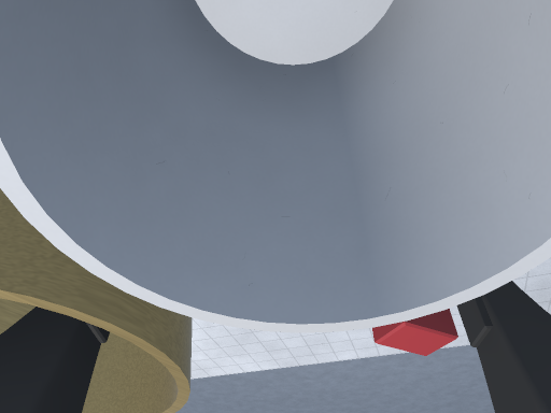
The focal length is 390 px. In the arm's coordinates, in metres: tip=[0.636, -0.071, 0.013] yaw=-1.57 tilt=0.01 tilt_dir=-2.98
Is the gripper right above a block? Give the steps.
Block: at (419, 333)
Where the gripper would land: (286, 127)
Error right in the picture ≈ 0.071 m
Error up in the picture ≈ -0.117 m
Picture right, in the arm's axes = (cos(yaw), sin(yaw)) = (cos(-1.57), sin(-1.57)) = (0.001, -1.000)
Picture up, in the arm's axes = (-sin(yaw), cos(yaw)) = (1.000, 0.001)
Move = error right · picture right + error up · picture up = 0.071 · (0.001, -1.000) + (-0.117) · (1.000, 0.001) = (-0.117, -0.071) m
New position = tip + move = (0.636, -0.071) + (-0.117, -0.071) = (0.519, -0.142) m
Length of the move = √((-0.117)² + (-0.071)²) = 0.137 m
Lined up (within 0.02 m)? 0.137 ≥ 0.02, so no
